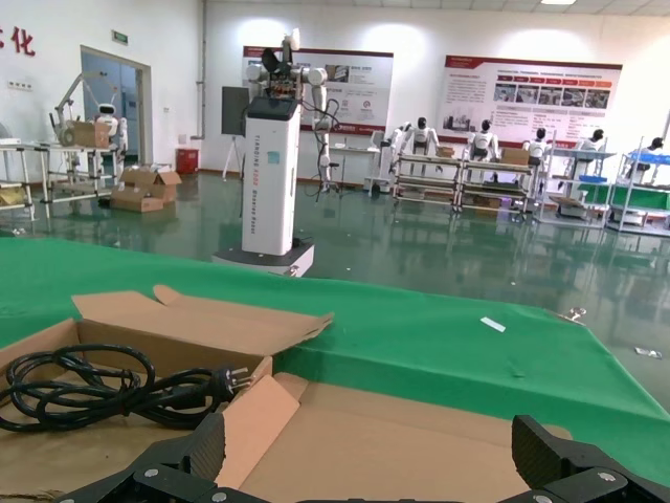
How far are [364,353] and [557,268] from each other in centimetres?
372.3

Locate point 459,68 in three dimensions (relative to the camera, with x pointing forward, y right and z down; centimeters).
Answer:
(604.6, 180.6, -274.7)

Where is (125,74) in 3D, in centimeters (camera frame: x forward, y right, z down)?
(578.9, -302.4, -255.1)

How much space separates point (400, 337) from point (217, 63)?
7.176 meters

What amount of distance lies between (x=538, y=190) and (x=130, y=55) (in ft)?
19.529

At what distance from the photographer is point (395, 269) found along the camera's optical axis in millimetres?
3397

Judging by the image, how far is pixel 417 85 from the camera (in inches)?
244.52

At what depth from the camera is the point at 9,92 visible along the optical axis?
4.386 metres

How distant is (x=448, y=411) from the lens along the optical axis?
0.453 meters

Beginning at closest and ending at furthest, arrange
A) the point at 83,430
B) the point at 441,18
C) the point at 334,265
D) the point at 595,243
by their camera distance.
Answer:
1. the point at 83,430
2. the point at 334,265
3. the point at 595,243
4. the point at 441,18

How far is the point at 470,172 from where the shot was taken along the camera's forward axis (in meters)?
5.792

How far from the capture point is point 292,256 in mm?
2717

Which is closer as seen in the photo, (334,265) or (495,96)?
(334,265)

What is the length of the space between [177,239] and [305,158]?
2999 millimetres

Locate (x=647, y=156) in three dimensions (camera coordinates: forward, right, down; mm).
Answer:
(4928, 3771, -1182)

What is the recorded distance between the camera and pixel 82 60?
5.109 metres

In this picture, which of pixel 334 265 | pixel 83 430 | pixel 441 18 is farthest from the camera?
pixel 441 18

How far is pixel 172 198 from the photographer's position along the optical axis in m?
5.273

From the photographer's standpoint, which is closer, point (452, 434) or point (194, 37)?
point (452, 434)

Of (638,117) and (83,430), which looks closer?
(83,430)

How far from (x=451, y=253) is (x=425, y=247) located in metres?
0.267

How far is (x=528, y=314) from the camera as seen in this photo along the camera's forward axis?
0.710m

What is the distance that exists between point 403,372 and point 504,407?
0.386 ft
